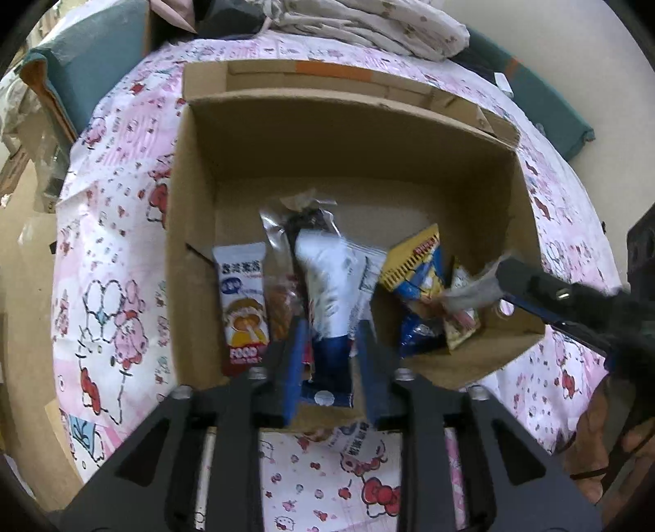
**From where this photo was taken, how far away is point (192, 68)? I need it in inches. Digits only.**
4.3

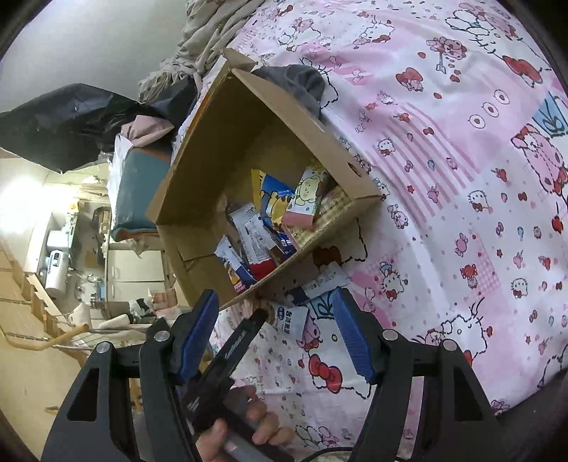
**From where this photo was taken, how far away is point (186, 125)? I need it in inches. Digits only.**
29.9

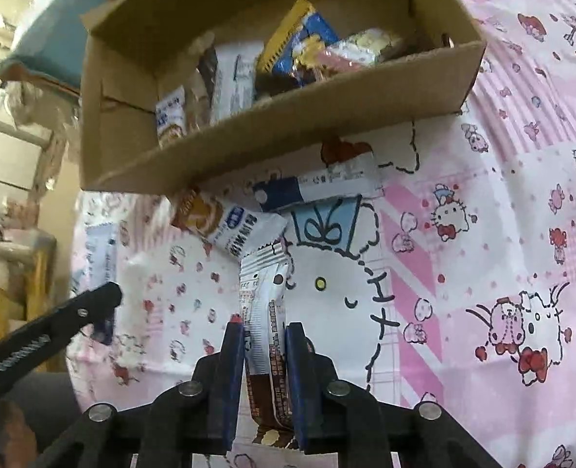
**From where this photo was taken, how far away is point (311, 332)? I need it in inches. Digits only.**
7.4

